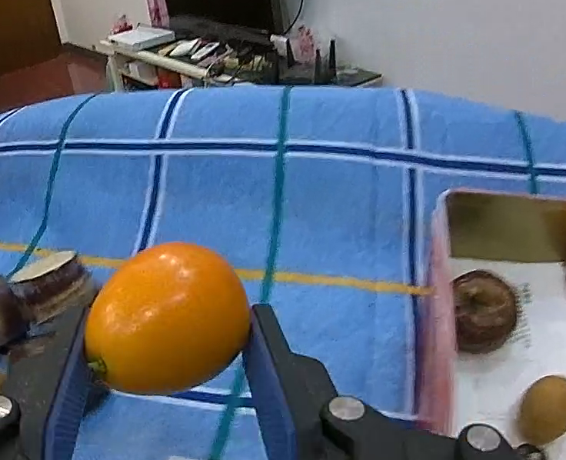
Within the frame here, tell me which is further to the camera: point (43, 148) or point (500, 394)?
point (43, 148)

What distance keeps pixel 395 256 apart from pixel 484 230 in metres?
0.05

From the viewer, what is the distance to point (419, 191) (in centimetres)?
26.5

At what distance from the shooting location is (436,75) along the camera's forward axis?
4.472 ft

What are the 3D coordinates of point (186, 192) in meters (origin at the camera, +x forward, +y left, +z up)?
(0.284, 0.059, 0.023)

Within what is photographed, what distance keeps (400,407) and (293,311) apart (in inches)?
2.93

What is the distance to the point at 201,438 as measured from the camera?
0.18m

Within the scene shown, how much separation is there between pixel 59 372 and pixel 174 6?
87.81 inches

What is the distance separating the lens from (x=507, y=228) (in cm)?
23.6

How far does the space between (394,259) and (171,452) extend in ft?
0.51

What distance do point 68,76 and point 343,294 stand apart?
376.8 cm

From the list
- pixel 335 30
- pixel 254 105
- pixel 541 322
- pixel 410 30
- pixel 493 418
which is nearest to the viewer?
pixel 493 418

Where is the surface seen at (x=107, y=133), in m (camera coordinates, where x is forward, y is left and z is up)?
(0.302, 0.119, 0.066)

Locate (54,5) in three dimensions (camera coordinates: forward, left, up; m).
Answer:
(3.703, 2.061, 2.131)

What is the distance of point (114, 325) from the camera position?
96 mm

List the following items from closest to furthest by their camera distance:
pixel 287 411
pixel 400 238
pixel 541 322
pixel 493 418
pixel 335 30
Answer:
pixel 287 411
pixel 493 418
pixel 541 322
pixel 400 238
pixel 335 30

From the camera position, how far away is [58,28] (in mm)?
3831

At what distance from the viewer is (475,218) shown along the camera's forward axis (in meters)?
0.23

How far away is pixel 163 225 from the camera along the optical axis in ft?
0.91

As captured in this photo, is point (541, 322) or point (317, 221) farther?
point (317, 221)

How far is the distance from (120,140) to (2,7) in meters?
4.33

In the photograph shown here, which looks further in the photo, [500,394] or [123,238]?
[123,238]

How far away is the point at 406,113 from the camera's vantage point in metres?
0.28
